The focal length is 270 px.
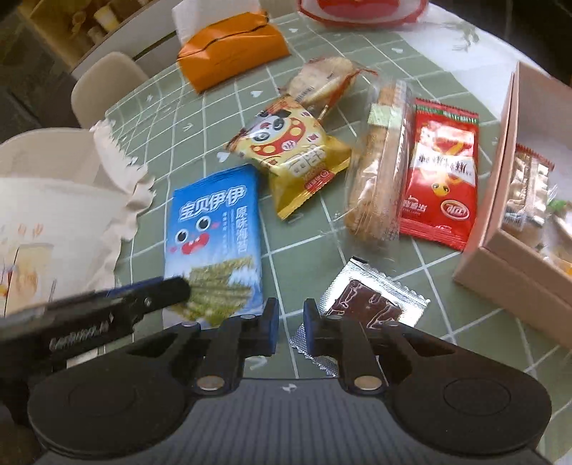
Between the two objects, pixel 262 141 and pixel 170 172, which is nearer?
pixel 262 141

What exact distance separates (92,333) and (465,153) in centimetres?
27.1

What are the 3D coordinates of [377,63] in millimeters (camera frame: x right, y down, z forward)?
(108, -219, 261)

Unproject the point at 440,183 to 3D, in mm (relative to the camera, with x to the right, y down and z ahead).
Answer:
(111, -43, 170)

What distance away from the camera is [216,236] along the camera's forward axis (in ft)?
0.662

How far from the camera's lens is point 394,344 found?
0.074 metres

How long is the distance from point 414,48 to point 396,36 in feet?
0.149

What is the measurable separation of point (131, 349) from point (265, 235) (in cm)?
14.8

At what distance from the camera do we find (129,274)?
241mm

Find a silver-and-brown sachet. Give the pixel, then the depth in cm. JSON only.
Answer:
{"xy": [372, 300], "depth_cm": 16.3}

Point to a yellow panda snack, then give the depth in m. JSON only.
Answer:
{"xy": [293, 154], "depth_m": 0.199}

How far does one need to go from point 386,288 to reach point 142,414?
0.506 feet

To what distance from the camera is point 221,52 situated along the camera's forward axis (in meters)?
0.298

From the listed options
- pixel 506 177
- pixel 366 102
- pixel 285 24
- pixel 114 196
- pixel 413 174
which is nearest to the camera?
pixel 506 177

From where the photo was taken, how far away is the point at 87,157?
0.396 metres

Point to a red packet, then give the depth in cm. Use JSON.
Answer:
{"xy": [440, 175], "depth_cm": 17.2}

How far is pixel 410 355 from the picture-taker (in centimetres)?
6.5

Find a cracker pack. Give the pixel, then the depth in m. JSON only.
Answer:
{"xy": [322, 86], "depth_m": 0.224}

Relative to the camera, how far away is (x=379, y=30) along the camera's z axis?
0.295 meters

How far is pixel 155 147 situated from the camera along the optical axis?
0.324m

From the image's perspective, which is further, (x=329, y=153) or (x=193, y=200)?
(x=193, y=200)

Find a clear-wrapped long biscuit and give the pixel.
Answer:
(379,172)

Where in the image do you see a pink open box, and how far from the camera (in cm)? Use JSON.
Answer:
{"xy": [508, 200], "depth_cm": 9.9}
